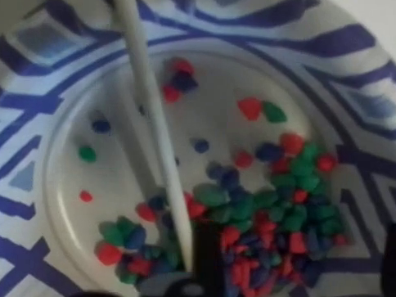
From the look of it, pixel 349,201 is 0.199 m from the camera.
Between pixel 49,90 and pixel 349,201, the distance is 0.102 m.
Pixel 196,149 and pixel 11,120 sit about 0.060 m from each other.
